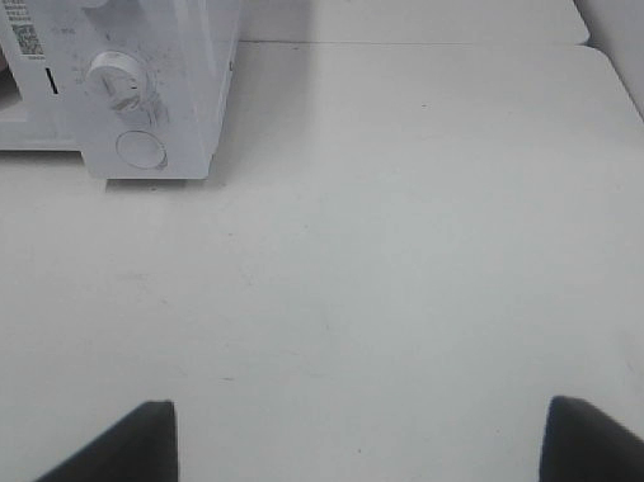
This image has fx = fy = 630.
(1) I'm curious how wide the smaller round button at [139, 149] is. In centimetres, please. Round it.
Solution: 4 cm
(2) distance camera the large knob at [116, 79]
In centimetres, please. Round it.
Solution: 42 cm
